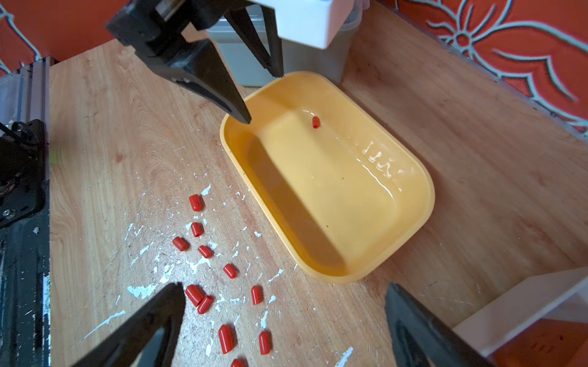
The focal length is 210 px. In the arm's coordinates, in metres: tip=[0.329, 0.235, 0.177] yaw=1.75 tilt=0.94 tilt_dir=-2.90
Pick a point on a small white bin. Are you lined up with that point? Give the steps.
Small white bin: pixel (525, 302)
Where the gripper would land if it went straight down: (299, 294)
Error right in the image ≈ 0.196 m
Error up in the image ≈ -0.003 m
Image right, in the arm's axes = (cos(yaw), sin(yaw)) = (cos(1.75), sin(1.75)) = (-0.178, 0.984)
Image up, in the arm's axes = (-sin(yaw), cos(yaw)) = (-0.984, -0.178)
Move = error right · image right + error up · image up = 0.196 · (-0.178, 0.984) + (-0.003) · (-0.984, -0.178) = (-0.032, 0.193) m
Goal = tip + move = (0.329, 0.235) + (-0.032, 0.193) = (0.297, 0.428) m
Distance to move = √((-0.032)² + 0.193²) = 0.196 m
Lined up (within 0.02 m)? 0.196 ≥ 0.02, so no
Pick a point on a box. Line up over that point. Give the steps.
Box: pixel (426, 203)
Where the gripper would land if it went straight down: (299, 294)
Error right in the image ≈ 0.131 m
Error up in the image ≈ 0.079 m
Image right, in the arm's axes = (cos(yaw), sin(yaw)) = (cos(1.75), sin(1.75)) = (-0.178, 0.984)
Image up, in the arm's axes = (-sin(yaw), cos(yaw)) = (-0.984, -0.178)
Move = error right · image right + error up · image up = 0.131 · (-0.178, 0.984) + 0.079 · (-0.984, -0.178) = (-0.101, 0.115) m
Goal = tip + move = (0.329, 0.235) + (-0.101, 0.115) = (0.228, 0.350) m
Distance to move = √((-0.101)² + 0.115²) = 0.153 m
Already lined up (within 0.02 m)? 0.153 ≥ 0.02, so no
